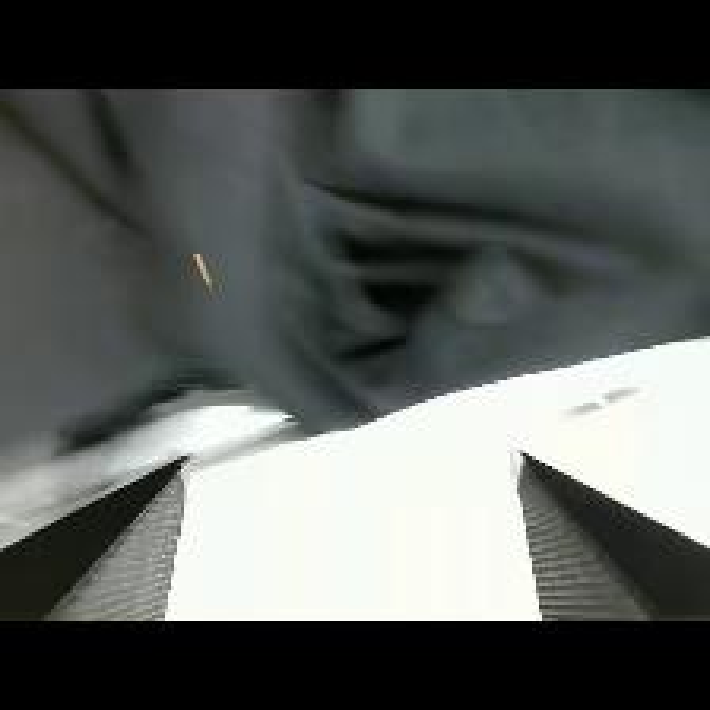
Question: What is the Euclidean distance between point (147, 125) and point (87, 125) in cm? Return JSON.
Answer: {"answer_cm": 2.2}

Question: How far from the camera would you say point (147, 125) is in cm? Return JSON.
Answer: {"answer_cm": 27.3}

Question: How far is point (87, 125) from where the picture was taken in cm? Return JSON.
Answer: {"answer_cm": 27.3}

